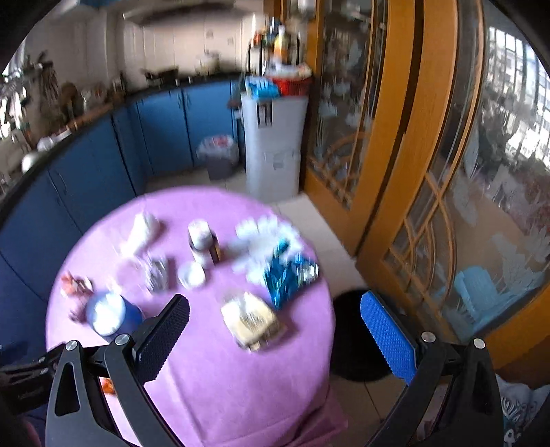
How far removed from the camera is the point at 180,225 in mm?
392

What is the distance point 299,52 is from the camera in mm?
935

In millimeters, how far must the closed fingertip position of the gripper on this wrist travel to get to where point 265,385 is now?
166

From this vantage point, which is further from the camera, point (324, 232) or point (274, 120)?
point (324, 232)

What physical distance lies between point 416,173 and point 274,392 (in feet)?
2.339

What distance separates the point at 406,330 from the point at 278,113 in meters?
1.143

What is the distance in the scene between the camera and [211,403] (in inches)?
7.25

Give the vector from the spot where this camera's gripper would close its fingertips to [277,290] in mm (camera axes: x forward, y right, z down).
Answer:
(149, 2, 39)

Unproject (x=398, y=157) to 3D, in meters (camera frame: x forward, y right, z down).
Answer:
(0.623, 0.438, -0.271)

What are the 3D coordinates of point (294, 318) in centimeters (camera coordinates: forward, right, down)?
(27.3, 2.6, 11.7)

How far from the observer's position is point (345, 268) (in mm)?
1060

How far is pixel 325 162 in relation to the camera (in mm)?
1149

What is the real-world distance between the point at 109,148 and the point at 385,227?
1.509 meters

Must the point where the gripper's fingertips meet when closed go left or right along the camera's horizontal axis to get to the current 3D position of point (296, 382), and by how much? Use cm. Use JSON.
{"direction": "right", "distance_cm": 2.5}

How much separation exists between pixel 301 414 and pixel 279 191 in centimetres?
129.4

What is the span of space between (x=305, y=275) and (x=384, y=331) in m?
0.218

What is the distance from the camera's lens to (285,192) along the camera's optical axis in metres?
1.396

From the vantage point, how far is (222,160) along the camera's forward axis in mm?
1483

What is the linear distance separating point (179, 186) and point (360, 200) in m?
1.367

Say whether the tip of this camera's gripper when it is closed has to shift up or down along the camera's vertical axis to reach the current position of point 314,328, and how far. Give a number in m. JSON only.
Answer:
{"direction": "down", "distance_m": 0.092}

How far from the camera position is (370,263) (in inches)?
36.59

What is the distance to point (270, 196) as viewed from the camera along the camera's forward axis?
1388 millimetres

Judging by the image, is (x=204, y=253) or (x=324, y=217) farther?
(x=324, y=217)

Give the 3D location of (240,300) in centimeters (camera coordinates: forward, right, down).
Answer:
(26.3, -4.5, 8.6)

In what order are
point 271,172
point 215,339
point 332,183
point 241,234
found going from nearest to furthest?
point 215,339
point 241,234
point 332,183
point 271,172

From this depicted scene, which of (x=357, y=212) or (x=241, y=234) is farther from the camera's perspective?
(x=357, y=212)

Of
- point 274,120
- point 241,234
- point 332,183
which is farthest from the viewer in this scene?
point 332,183
